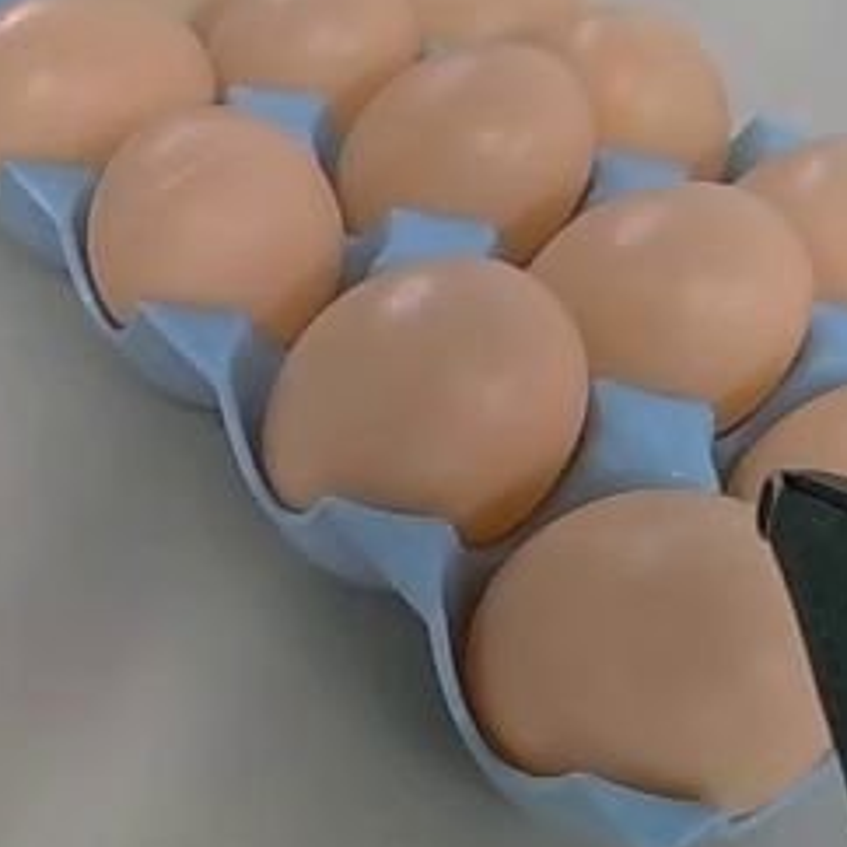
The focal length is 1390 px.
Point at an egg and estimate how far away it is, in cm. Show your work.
Location: (428, 397)
Endpoints: (286, 363), (581, 422)
Apparent size = √((581 − 286)² + (422 − 363)²) = 301 px
True size ≈ 4.2 cm
Distance = focal length × true size / apparent size = 1390 × 4.2 / 301 = 19.4 cm
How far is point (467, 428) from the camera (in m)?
0.183
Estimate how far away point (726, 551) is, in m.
0.161
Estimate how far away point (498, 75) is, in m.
0.239
